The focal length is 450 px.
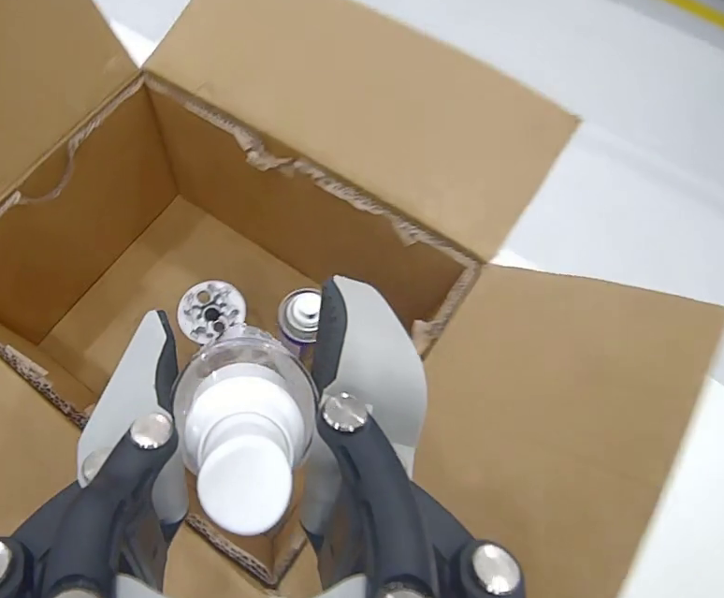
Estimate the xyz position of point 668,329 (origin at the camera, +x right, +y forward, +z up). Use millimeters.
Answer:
(159, 269, -17)

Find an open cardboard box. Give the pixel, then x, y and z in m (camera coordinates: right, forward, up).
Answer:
[89,203], at (-0.232, 0.347, 0.079)

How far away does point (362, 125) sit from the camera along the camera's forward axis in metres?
0.316

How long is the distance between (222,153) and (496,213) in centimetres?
21.0

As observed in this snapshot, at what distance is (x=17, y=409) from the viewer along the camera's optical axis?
21.9cm

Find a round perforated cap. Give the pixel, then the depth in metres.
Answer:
[208, 312], 0.371 metres

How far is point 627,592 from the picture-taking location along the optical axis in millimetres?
408

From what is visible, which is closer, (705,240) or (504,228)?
(504,228)

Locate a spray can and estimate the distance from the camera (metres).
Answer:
(302,312), 0.335 metres

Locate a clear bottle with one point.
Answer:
(238, 445)

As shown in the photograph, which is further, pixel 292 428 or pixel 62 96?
pixel 62 96

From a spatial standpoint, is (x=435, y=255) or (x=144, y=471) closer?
(x=144, y=471)

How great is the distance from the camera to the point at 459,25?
1542 millimetres

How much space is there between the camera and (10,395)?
22.1cm

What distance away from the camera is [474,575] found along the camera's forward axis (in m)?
0.073

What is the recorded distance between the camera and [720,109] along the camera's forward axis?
1.568 metres

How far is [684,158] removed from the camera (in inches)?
57.47

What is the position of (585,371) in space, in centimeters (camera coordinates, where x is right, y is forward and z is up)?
(11.5, 26.4, -3.9)

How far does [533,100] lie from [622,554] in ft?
0.866

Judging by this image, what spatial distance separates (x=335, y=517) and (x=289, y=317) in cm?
25.1

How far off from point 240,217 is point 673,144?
151.4cm
